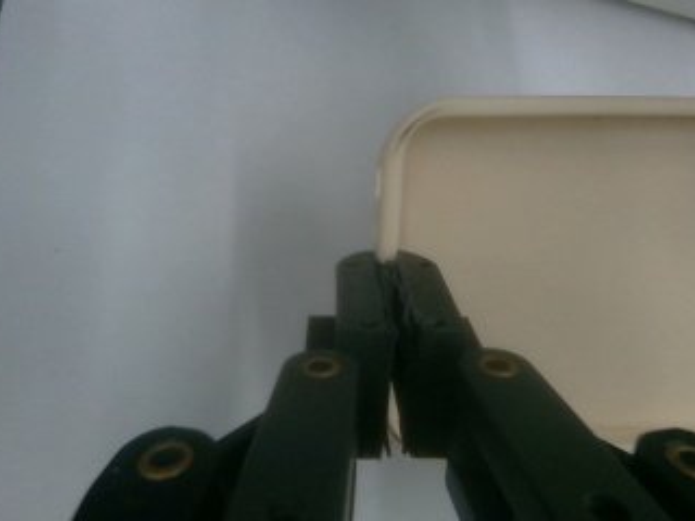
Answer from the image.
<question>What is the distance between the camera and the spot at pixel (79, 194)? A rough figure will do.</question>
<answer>15 centimeters</answer>
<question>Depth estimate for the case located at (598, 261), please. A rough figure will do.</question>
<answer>14 centimeters</answer>
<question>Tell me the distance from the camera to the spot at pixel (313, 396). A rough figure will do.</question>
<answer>7 centimeters</answer>
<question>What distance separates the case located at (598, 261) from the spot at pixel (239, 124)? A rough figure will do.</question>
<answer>13 centimeters</answer>
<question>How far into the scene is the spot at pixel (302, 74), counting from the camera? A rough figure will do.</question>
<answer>19 centimeters</answer>
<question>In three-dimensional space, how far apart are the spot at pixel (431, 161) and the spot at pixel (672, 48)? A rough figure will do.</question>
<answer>23 centimeters</answer>
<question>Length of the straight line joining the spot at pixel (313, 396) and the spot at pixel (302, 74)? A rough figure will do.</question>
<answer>16 centimeters</answer>
